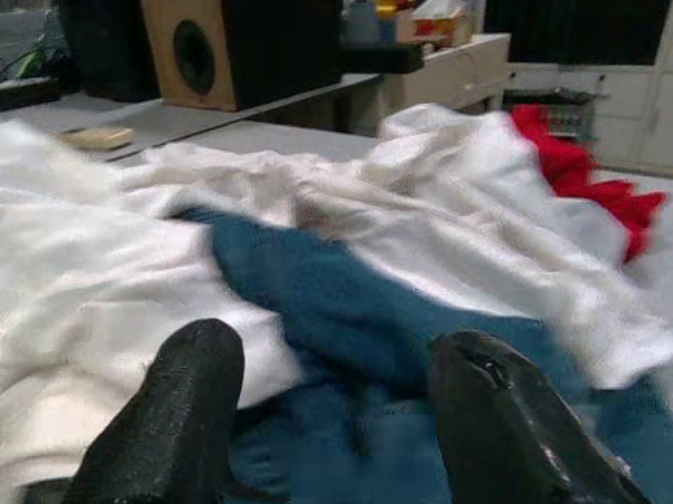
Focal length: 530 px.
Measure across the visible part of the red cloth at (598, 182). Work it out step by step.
True span: about 12.1 cm
Opposite edges: (520, 105), (648, 231)
Apparent span = sqrt((648 - 520)^2 + (231 - 105)^2) = 180 px
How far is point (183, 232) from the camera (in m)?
0.23
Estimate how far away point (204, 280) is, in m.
0.21
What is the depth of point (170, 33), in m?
0.90
